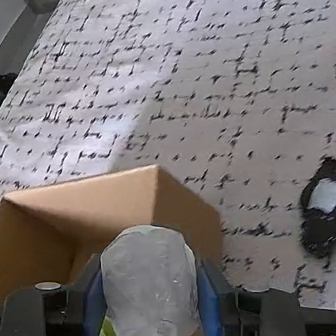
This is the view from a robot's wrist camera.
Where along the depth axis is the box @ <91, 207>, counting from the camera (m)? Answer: It's roughly 0.340m from the lens.
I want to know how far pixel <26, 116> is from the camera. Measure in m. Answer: 0.556m.
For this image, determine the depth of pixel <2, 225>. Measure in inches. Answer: Its depth is about 13.7in.
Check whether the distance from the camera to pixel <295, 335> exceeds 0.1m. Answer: No
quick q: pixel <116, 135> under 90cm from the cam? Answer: Yes
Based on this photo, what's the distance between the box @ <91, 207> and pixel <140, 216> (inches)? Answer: Around 1.4in.
